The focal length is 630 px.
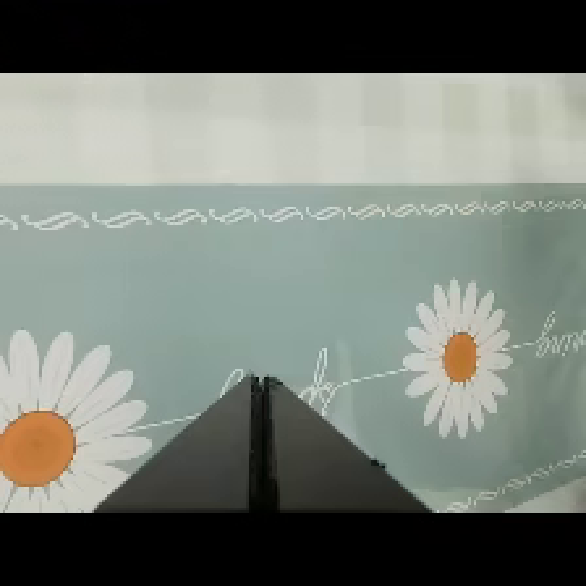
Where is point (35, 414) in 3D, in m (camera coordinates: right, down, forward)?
(-0.119, 0.056, 0.313)

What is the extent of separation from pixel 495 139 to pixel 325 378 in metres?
0.25

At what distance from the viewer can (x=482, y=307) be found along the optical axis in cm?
49.7

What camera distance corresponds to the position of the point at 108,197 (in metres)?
0.34

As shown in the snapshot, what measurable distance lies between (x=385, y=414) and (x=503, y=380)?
0.425ft

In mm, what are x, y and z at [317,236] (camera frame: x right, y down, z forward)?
(29, -43, 410)

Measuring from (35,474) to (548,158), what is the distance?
472 millimetres

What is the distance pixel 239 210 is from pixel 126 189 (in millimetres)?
70

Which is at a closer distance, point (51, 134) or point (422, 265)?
point (51, 134)

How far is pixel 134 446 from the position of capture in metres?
0.34

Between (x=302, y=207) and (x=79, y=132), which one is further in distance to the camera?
(x=302, y=207)

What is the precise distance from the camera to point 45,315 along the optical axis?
1.039ft

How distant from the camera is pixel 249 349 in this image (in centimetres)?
38.2

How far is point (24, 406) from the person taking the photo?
31.1 cm

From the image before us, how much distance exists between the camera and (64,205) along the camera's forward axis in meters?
0.32

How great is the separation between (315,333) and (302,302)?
0.02m

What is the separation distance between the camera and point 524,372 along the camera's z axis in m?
0.53

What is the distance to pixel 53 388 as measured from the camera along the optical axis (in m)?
0.32

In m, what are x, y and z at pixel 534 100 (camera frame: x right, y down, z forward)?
(0.221, -0.171, 0.530)

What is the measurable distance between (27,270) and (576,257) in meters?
0.47

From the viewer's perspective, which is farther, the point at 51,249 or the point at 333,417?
the point at 333,417
